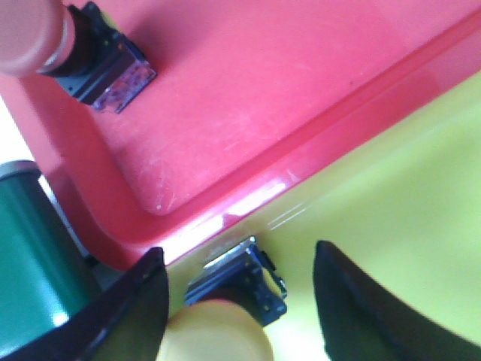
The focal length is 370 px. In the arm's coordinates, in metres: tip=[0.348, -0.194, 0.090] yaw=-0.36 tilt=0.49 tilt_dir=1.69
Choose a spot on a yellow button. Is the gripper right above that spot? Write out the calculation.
Yellow button: pixel (226, 324)
Where the gripper would land: (281, 243)
Gap right in the image ≈ -0.004 m
Gap up in the image ≈ -0.012 m
Image right, in the arm's axes = (cos(yaw), sin(yaw)) = (cos(-0.36), sin(-0.36)) = (0.936, -0.352)
Image up, in the arm's axes = (-sin(yaw), cos(yaw)) = (0.352, 0.936)
Move = gap right × image right + gap up × image up = -0.004 × (0.936, -0.352) + (-0.012) × (0.352, 0.936) = (-0.008, -0.010) m
Target = tip + move = (0.348, -0.194) + (-0.008, -0.010) = (0.340, -0.204) m
Length of the move = √((-0.008)² + (-0.010)²) = 0.013 m
Lined up (within 0.02 m)? 0.013 < 0.02, so yes
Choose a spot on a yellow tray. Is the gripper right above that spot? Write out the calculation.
Yellow tray: pixel (391, 195)
Where the gripper would land: (281, 243)
Gap right in the image ≈ 0.053 m
Gap up in the image ≈ 0.023 m
Image right, in the arm's axes = (cos(yaw), sin(yaw)) = (cos(-0.36), sin(-0.36)) = (0.936, -0.352)
Image up, in the arm's axes = (-sin(yaw), cos(yaw)) = (0.352, 0.936)
Move = gap right × image right + gap up × image up = 0.053 × (0.936, -0.352) + 0.023 × (0.352, 0.936) = (0.058, 0.003) m
Target = tip + move = (0.348, -0.194) + (0.058, 0.003) = (0.406, -0.191) m
Length of the move = √(0.058² + 0.003²) = 0.058 m
Lined up (within 0.02 m)? 0.058 ≥ 0.02, so no
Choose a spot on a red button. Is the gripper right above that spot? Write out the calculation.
Red button: pixel (71, 45)
Where the gripper would land: (281, 243)
Gap right in the image ≈ -0.068 m
Gap up in the image ≈ 0.083 m
Image right, in the arm's axes = (cos(yaw), sin(yaw)) = (cos(-0.36), sin(-0.36)) = (0.936, -0.352)
Image up, in the arm's axes = (-sin(yaw), cos(yaw)) = (0.352, 0.936)
Move = gap right × image right + gap up × image up = -0.068 × (0.936, -0.352) + 0.083 × (0.352, 0.936) = (-0.034, 0.102) m
Target = tip + move = (0.348, -0.194) + (-0.034, 0.102) = (0.314, -0.092) m
Length of the move = √((-0.034)² + 0.102²) = 0.108 m
Lined up (within 0.02 m)? 0.108 ≥ 0.02, so no
